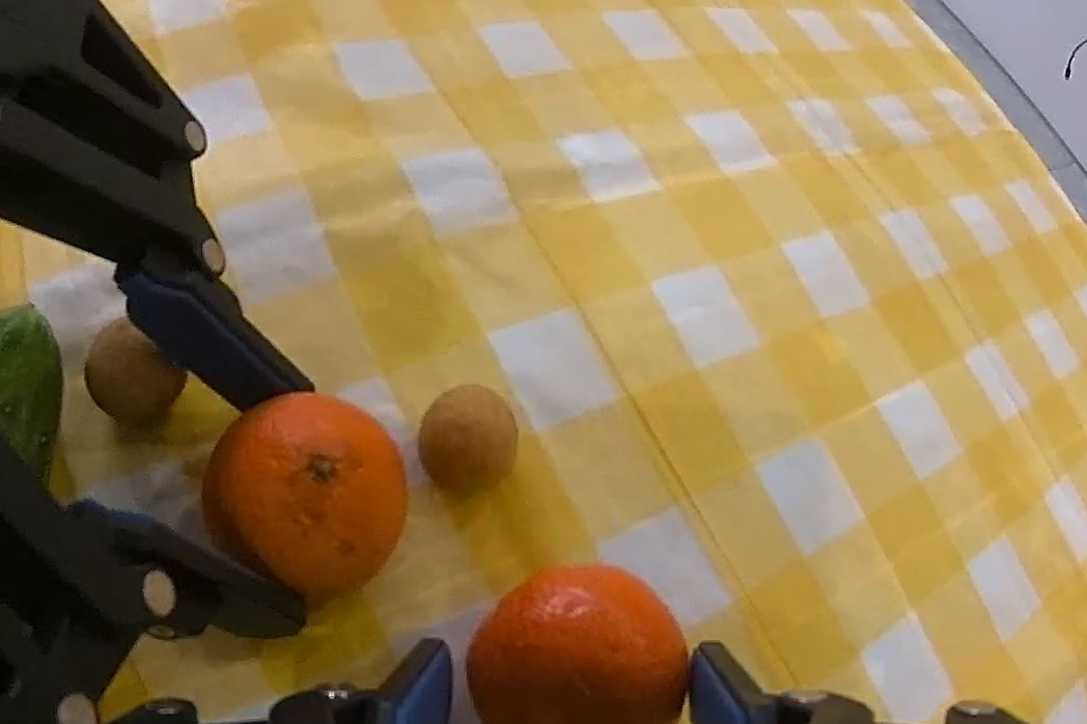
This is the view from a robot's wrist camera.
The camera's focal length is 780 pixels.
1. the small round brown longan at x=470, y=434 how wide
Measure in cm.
2.4 centimetres or so.
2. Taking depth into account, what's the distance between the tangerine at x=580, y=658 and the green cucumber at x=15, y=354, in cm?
Estimated: 13.7 centimetres.
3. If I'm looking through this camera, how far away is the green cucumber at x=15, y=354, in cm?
Its depth is about 13.8 centimetres.
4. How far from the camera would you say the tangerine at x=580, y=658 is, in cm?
Estimated at 12.9 centimetres.
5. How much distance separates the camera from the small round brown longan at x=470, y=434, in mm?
Maybe 180 millimetres.
